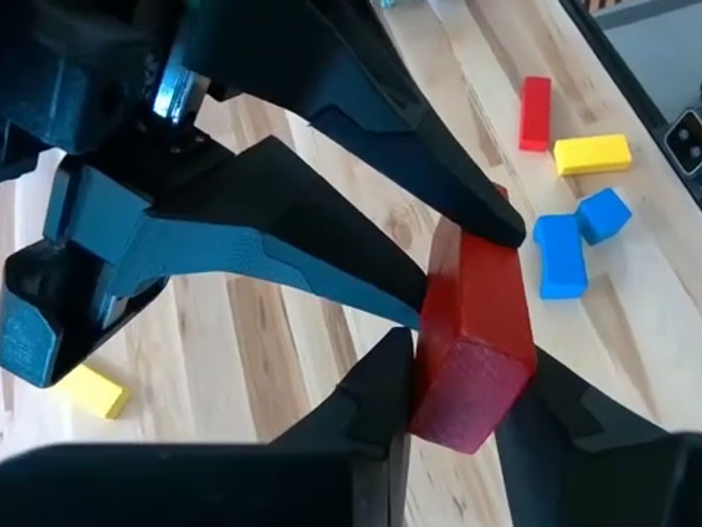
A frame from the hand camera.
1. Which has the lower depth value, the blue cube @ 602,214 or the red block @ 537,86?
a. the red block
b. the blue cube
b
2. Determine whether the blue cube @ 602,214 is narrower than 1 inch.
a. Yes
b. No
b
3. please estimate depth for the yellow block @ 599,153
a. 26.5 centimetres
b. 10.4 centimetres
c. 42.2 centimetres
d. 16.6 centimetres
c
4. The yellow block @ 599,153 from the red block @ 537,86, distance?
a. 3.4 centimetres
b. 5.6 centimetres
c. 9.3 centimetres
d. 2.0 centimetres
c
